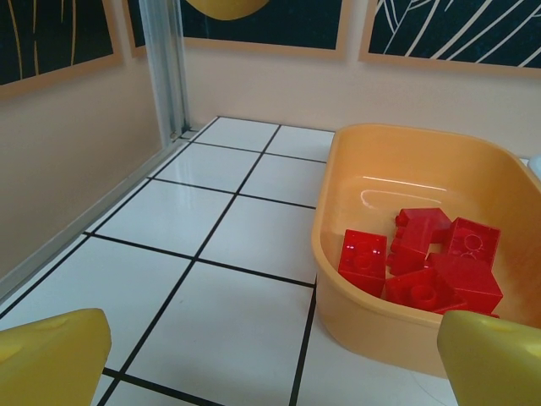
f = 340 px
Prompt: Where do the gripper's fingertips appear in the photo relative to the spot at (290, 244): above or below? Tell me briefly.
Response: In the photo, the gripper's fingertips are below the spot at (290, 244).

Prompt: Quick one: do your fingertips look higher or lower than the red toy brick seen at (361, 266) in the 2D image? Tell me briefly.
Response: The fingertips are lower in the 2D image.

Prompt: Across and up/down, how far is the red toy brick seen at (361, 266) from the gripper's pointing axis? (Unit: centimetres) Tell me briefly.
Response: You'd move 6.3 cm to the right and 7.1 cm down.

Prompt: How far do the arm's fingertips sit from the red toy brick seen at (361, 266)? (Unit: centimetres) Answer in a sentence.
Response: The distance from the fingertips to the red toy brick seen at (361, 266) is 15.5 cm.

